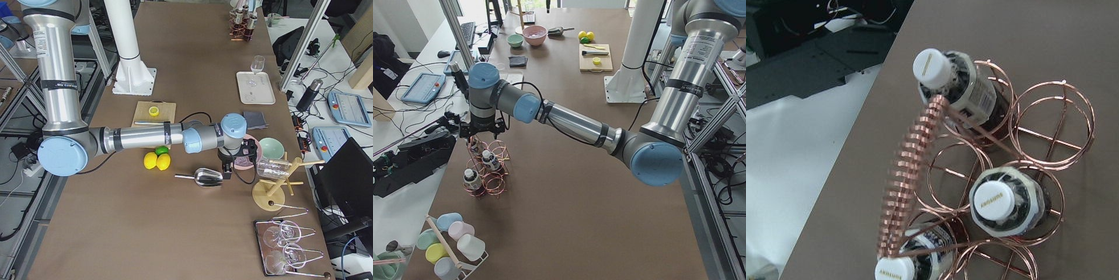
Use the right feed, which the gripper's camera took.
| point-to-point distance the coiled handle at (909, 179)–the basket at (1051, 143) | 0.24 metres |
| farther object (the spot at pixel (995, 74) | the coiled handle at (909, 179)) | the spot at pixel (995, 74) |
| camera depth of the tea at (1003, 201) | 0.30 metres |
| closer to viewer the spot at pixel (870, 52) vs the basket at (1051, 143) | the basket at (1051, 143) |
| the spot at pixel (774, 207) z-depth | 0.74 metres |
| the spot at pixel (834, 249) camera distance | 0.57 metres |
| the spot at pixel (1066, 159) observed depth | 0.48 metres |
